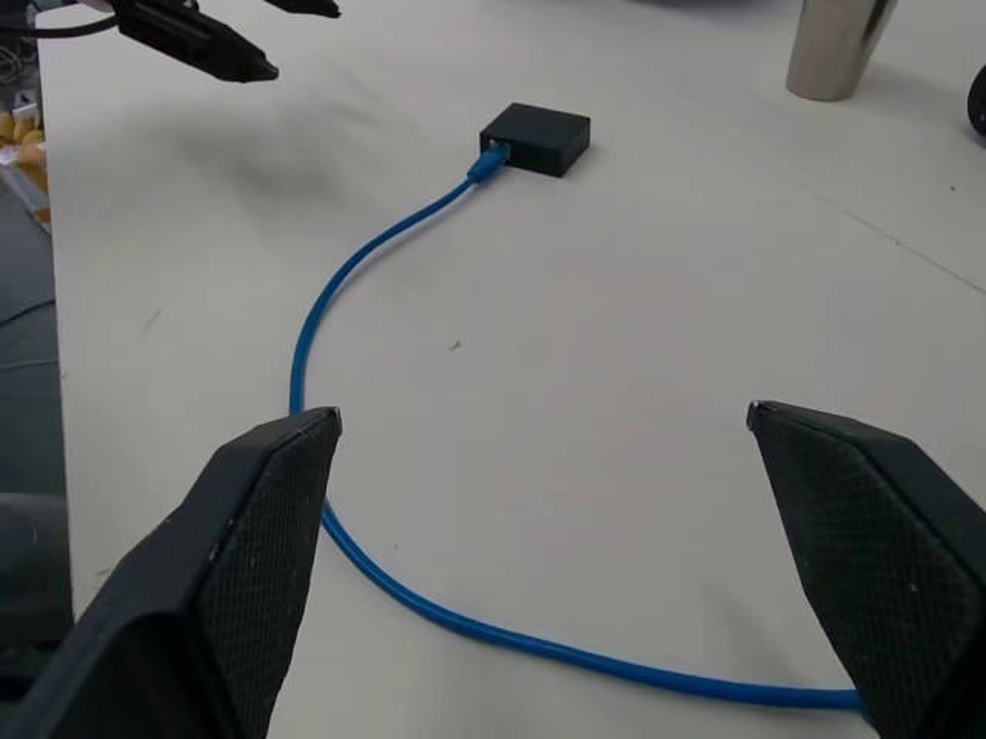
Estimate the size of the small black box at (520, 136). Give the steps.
Actual span ≈ 6.1 cm
Opposite edges: (483, 129), (585, 149)
Span in pixels = √((585 - 483)² + (149 - 129)²) = 104 px
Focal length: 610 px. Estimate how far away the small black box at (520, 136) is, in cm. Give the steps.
Distance = focal length · actual span / span in pixels = 610 · 6.1 / 104 = 35.8 cm
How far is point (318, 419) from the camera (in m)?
0.095
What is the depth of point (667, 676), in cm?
15.8
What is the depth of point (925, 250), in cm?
29.0
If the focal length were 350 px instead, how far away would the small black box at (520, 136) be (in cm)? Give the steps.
Distance = focal length · actual span / span in pixels = 350 · 6.1 / 104 = 20.5 cm
